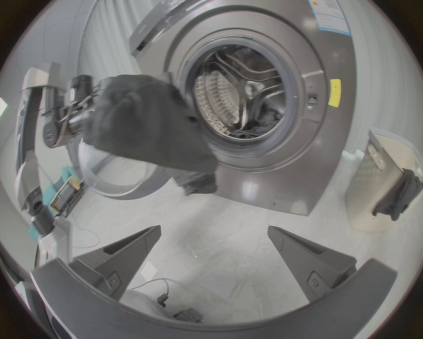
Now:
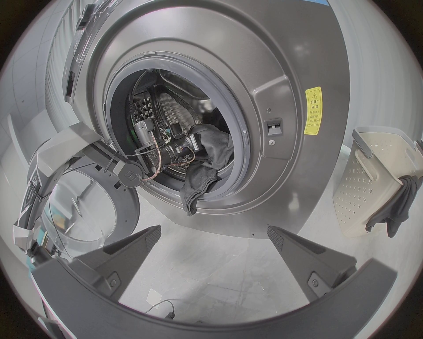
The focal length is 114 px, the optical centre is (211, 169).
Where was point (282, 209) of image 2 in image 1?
[308, 171]
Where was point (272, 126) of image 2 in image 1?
[311, 98]
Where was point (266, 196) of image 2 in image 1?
[298, 154]
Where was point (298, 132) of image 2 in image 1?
[326, 103]
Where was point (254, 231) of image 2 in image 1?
[276, 199]
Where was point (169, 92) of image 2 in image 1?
[221, 71]
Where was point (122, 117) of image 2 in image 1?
[192, 75]
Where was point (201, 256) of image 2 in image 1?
[220, 221]
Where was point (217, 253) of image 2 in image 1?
[236, 220]
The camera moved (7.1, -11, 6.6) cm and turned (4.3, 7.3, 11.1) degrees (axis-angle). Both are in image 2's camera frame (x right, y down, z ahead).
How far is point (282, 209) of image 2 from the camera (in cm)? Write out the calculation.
Match in image 1: (308, 171)
Lens distortion: too large to triangulate
Estimated depth ≈ 22.4 cm
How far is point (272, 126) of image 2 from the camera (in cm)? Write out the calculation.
Match in image 1: (311, 98)
Lens distortion: too large to triangulate
Estimated depth ≈ 12.4 cm
